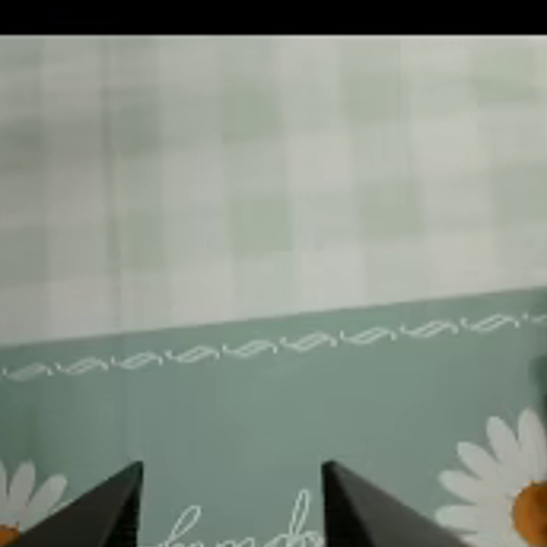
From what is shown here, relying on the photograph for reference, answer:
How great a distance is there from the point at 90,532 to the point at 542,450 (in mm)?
332

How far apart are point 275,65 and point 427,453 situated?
0.880 ft

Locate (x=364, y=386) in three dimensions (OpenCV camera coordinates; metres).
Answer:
(0.054, 0.067, 0.435)

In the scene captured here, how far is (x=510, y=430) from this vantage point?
0.416m

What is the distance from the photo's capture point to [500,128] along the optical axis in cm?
47.0

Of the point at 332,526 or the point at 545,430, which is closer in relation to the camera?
the point at 332,526

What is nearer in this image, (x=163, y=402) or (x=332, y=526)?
(x=332, y=526)

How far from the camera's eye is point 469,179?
0.465m

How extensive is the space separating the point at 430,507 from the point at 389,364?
8.6 cm

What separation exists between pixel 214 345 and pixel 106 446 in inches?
3.63

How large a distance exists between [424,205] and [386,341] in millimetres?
90

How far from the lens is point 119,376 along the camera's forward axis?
45.1 centimetres

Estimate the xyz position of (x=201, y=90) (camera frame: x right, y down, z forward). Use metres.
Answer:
(-0.048, -0.122, 0.498)

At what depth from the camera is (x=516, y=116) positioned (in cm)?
47.1

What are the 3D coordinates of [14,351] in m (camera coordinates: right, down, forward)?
(-0.168, 0.050, 0.460)

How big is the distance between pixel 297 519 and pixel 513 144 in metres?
0.263

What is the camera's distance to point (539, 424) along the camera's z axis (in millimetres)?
416

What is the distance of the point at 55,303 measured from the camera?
468 mm

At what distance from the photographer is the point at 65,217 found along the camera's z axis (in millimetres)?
484

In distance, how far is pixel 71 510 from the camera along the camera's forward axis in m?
0.151
